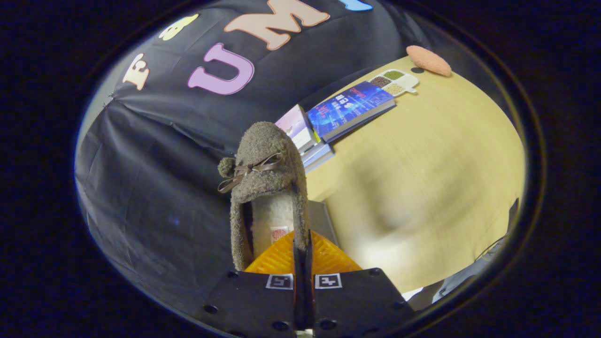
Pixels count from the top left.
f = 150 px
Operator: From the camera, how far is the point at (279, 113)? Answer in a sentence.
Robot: From where the picture was taken, the point at (279, 113) is about 79.5 cm away.
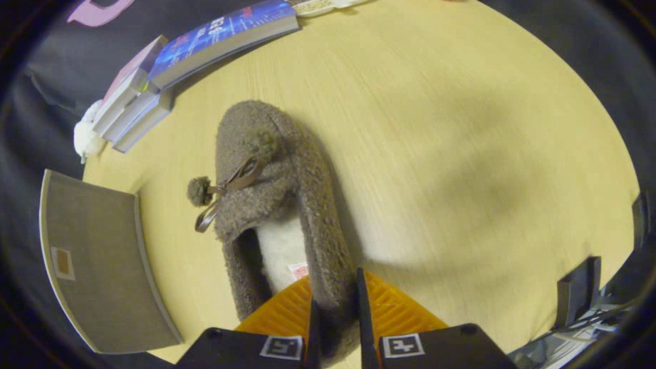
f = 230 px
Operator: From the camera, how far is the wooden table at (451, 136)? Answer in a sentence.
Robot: From where the picture was taken, the wooden table at (451, 136) is about 17.9 cm away.
